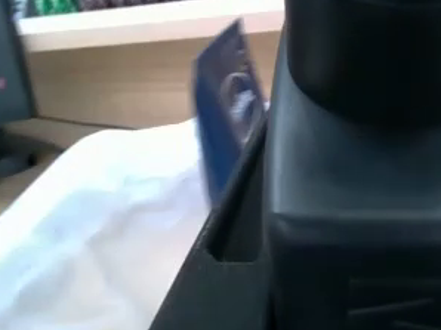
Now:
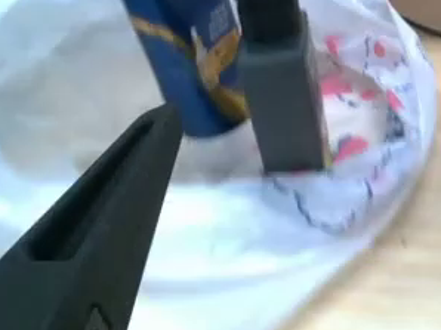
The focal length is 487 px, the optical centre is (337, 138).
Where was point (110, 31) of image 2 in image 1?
[156, 210]
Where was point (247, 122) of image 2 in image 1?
out of view
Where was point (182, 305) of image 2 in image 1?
out of view
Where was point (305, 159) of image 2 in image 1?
out of view
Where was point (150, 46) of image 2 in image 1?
hidden
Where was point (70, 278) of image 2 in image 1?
on the gripper
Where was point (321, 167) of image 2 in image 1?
out of view
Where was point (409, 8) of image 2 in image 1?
out of view
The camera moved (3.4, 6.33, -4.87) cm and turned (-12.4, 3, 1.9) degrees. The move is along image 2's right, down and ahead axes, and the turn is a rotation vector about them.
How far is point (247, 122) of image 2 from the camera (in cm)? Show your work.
Same point in image 1: out of view, so can't triangulate
Depth by eye ≈ 33.2 cm
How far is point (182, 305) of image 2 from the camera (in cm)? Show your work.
Same point in image 1: out of view, so can't triangulate
Depth by eye ≈ 22.5 cm
